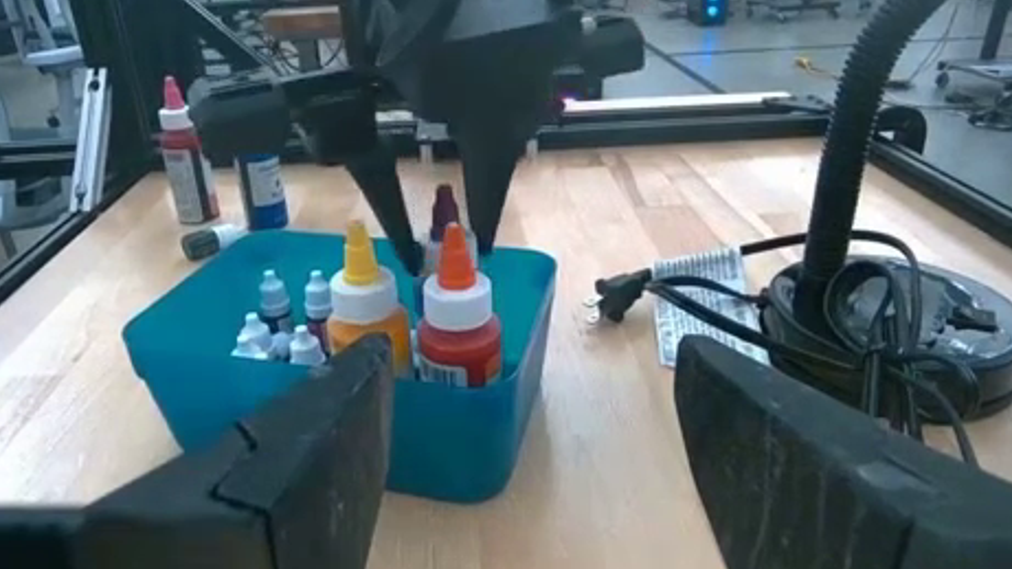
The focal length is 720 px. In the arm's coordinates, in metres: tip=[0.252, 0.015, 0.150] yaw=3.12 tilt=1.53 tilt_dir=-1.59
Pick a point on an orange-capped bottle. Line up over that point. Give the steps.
Orange-capped bottle: at (457, 332)
Where the gripper would land: below the picture
Offset right in the picture ≈ -0.018 m
Offset up in the picture ≈ 0.147 m
Picture right, in the arm's axes = (cos(yaw), sin(yaw)) = (cos(3.12), sin(3.12)) = (-1.000, 0.022)
Picture up, in the arm's axes = (-sin(yaw), cos(yaw)) = (-0.022, -1.000)
Move = offset right * picture right + offset up * picture up = -0.018 * (-1.000, 0.022) + 0.147 * (-0.022, -1.000) = (0.015, -0.147) m
Target = tip + move = (0.252, 0.015) + (0.015, -0.147) = (0.267, -0.132) m
Length of the move = sqrt(0.015^2 + (-0.147)^2) = 0.148 m
Lined up to begin with (within 0.02 m)? 0.148 >= 0.02, so no
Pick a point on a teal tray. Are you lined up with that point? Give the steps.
Teal tray: at (457, 425)
Where the gripper would land: below the picture
Offset right in the picture ≈ -0.021 m
Offset up in the picture ≈ 0.139 m
Picture right, in the arm's axes = (cos(yaw), sin(yaw)) = (cos(3.12), sin(3.12)) = (-1.000, 0.022)
Picture up, in the arm's axes = (-sin(yaw), cos(yaw)) = (-0.022, -1.000)
Move = offset right * picture right + offset up * picture up = -0.021 * (-1.000, 0.022) + 0.139 * (-0.022, -1.000) = (0.018, -0.139) m
Target = tip + move = (0.252, 0.015) + (0.018, -0.139) = (0.270, -0.124) m
Length of the move = sqrt(0.018^2 + (-0.139)^2) = 0.140 m
Lined up (within 0.02 m)? 0.140 >= 0.02, so no
